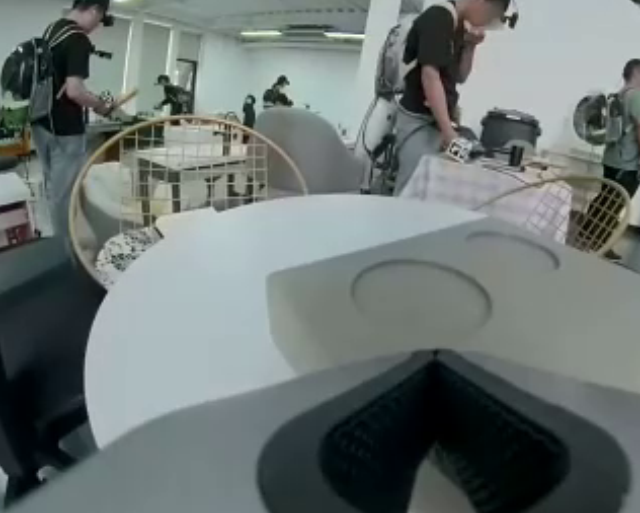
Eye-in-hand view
Is the box at pixel (476, 305) more distant from the camera than 200 millimetres? Yes or no?
Answer: No.
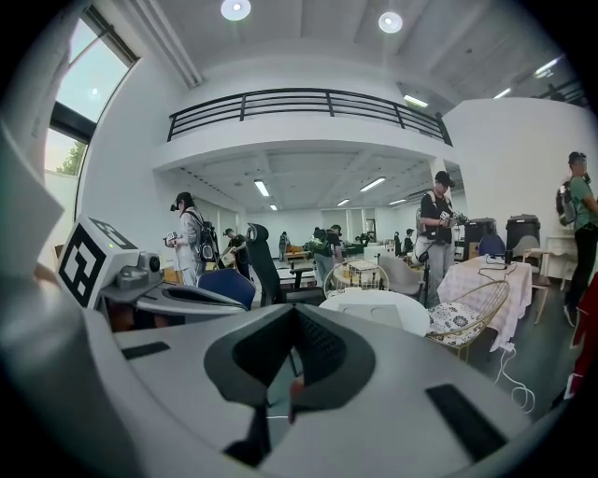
Is the box at pixel (376, 316) more distant from the camera than 1000 millimetres? Yes or no?
Answer: No.
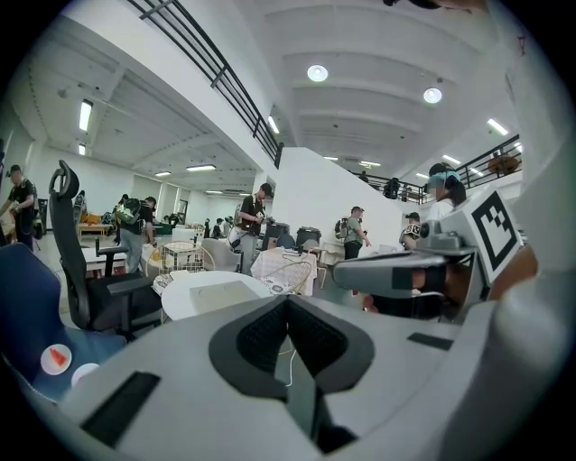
Is the distant box at pixel (219, 294) more distant from the camera than 730 millimetres? Yes or no?
Answer: No.
